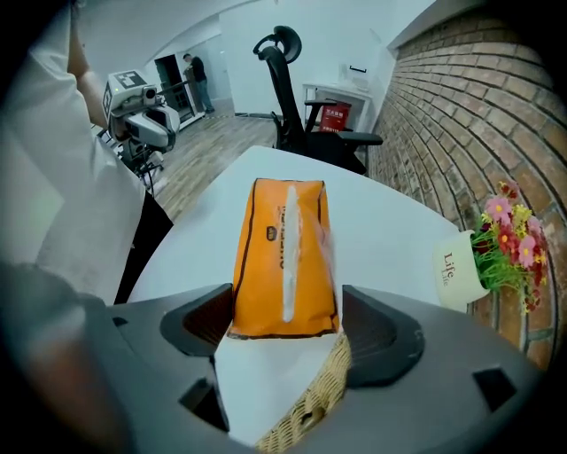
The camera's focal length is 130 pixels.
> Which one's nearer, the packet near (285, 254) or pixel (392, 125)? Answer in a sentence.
Weighing the packet near (285, 254) against pixel (392, 125) for camera distance, the nearer is the packet near (285, 254).
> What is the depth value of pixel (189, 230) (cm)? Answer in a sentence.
The camera is separated from pixel (189, 230) by 19.6cm.
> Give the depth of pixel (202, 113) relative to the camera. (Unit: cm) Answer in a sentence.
Seen from the camera, pixel (202, 113) lies at a depth of 241.1cm.
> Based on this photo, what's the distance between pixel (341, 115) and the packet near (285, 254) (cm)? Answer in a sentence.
A string stretched from pixel (341, 115) to the packet near (285, 254) would measure 202.8cm.
